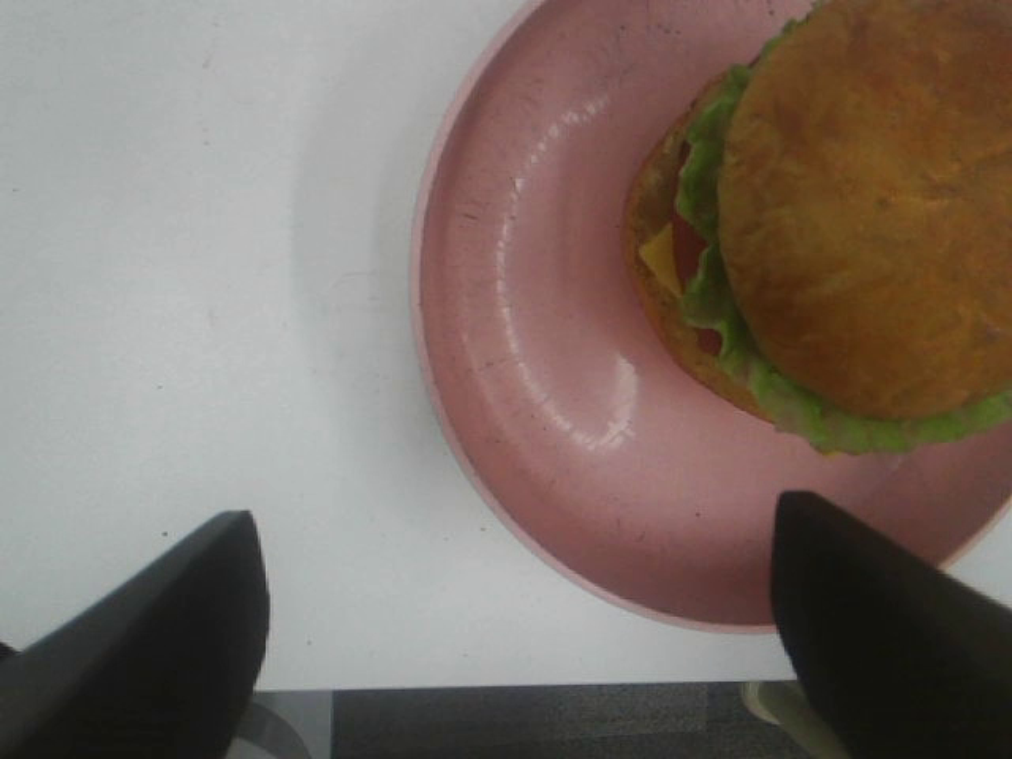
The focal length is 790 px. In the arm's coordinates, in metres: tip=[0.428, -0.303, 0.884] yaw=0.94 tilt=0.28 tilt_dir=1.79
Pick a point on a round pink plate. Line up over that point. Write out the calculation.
Round pink plate: pixel (538, 397)
Spot straight below the gripper: (422, 392)
Error right in the picture ≈ 0.038 m
Error up in the picture ≈ -0.004 m
Picture right, in the arm's axes = (cos(yaw), sin(yaw)) = (cos(0.94), sin(0.94)) = (0.590, 0.808)
Picture up, in the arm's axes = (-sin(yaw), cos(yaw)) = (-0.808, 0.590)
Move = error right * picture right + error up * picture up = 0.038 * (0.590, 0.808) + (-0.004) * (-0.808, 0.590) = (0.026, 0.028) m
New position = tip + move = (0.428, -0.303) + (0.026, 0.028) = (0.454, -0.275) m
Length of the move = sqrt(0.026^2 + 0.028^2) = 0.038 m
Lined up before the move (within 0.02 m)? 0.038 >= 0.02, so no
